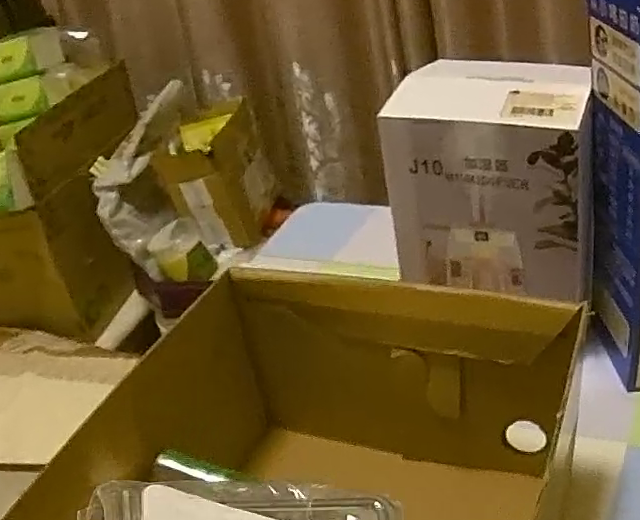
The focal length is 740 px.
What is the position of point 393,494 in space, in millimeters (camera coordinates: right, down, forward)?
(45, 139, 430)

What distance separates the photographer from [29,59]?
131.3 cm

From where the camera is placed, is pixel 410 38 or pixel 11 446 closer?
pixel 11 446

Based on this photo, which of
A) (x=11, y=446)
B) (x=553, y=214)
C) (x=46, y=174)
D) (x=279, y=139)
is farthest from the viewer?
(x=279, y=139)

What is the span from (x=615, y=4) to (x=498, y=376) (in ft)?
0.730

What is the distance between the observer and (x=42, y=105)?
1.341 m

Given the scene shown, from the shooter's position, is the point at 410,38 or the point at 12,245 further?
the point at 410,38

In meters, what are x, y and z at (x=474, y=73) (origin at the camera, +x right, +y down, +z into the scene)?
(0.107, -0.133, 0.506)

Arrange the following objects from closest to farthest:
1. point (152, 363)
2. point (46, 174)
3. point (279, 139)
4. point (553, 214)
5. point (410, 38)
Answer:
point (152, 363) < point (553, 214) < point (46, 174) < point (410, 38) < point (279, 139)

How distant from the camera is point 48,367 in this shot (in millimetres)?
1101

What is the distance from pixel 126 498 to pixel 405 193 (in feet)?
1.295

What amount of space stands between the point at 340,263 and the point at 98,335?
27.67 inches

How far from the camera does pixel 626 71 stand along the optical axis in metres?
0.394

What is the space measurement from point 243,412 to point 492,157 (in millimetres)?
224

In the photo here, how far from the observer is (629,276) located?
0.451m

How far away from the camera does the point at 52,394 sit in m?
1.037

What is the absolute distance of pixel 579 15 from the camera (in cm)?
134.3

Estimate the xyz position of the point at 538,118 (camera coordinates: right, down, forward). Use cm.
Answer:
(13.2, -9.0, 44.0)

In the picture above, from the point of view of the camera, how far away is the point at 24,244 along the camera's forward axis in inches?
44.19

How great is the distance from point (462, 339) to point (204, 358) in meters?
0.146

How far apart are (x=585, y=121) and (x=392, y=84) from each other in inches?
45.00

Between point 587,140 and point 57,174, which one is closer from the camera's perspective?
point 587,140

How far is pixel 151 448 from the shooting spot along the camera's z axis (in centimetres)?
38.0
